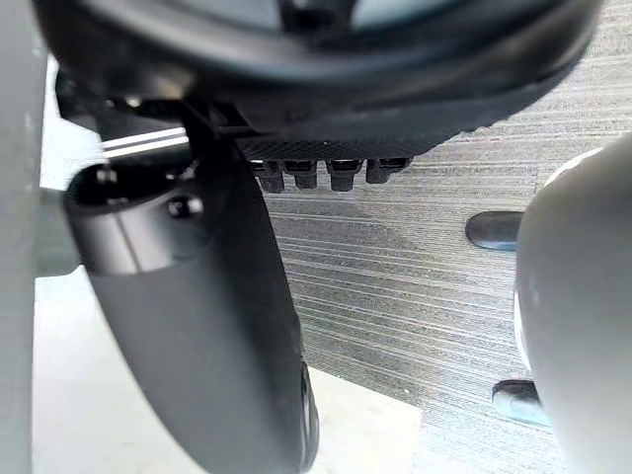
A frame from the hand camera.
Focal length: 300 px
- The spot at 491,282 to the spot at 348,129, how far?
Options: 12.5 cm | 20.9 cm | 35.1 cm | 58.8 cm
- 58.8 cm
- Depth reading at the spot at 584,311?
Options: 14.9 cm | 9.0 cm
- 14.9 cm
- What depth does the camera see the spot at 503,154 at?
Options: 94.5 cm | 54.1 cm
- 54.1 cm
- The spot at 255,428 is how far from the camera?
Options: 6.5 cm | 10.6 cm | 4.0 cm
- 6.5 cm
- How much distance separates the camera from the spot at 385,284?
Options: 64.0 cm | 125.4 cm
- 64.0 cm
- what's the real distance the spot at 255,428 to the spot at 584,311
Options: 9.7 cm | 16.8 cm | 29.2 cm | 50.8 cm
- 16.8 cm
- Depth ordering question: the spot at 545,441 in front of the spot at 348,129 relative to the camera?
Options: Yes | No
- No
- How far apart are the spot at 503,154 and the spot at 385,284 in real space, point to point?
Options: 14.9 cm | 33.0 cm | 22.2 cm
- 33.0 cm
